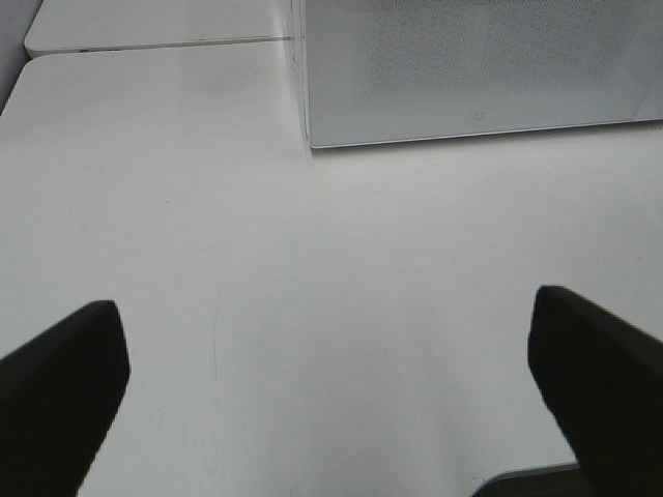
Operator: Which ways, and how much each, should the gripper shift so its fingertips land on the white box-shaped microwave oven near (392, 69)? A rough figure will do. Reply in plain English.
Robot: 6 centimetres to the right, 4 centimetres up and 39 centimetres forward from the fingertips.
